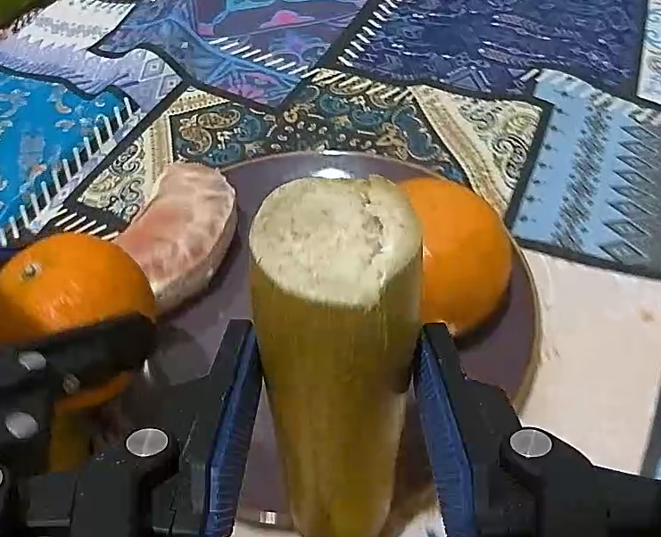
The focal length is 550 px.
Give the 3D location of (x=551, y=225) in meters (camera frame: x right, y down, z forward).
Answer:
(0.111, -0.020, 0.262)

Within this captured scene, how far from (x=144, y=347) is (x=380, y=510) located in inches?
3.46

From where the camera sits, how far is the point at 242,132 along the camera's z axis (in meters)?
0.338

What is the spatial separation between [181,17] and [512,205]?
277 millimetres

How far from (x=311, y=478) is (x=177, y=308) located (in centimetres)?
13.7

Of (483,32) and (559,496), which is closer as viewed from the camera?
(559,496)

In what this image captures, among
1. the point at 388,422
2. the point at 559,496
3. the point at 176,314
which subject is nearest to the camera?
the point at 559,496

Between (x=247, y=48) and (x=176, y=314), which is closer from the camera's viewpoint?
(x=176, y=314)

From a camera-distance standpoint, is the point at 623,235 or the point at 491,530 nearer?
the point at 491,530

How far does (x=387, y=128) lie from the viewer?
1.060ft

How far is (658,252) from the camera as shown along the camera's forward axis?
0.237m

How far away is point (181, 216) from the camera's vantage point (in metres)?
0.249

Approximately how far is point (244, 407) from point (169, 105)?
0.304 meters

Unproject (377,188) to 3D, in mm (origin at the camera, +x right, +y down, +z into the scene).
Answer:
(9, -15, 103)

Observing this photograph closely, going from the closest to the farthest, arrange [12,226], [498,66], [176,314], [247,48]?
[176,314] → [12,226] → [498,66] → [247,48]

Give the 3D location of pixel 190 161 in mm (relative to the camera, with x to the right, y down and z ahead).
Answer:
(-85, -64, 322)

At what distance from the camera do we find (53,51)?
1.329 ft

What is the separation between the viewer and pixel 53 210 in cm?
30.6

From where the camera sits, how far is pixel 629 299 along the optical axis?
226mm

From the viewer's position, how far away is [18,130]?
1.095 feet

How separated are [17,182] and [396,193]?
310 millimetres

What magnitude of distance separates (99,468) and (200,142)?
285mm

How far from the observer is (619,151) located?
28.6 centimetres
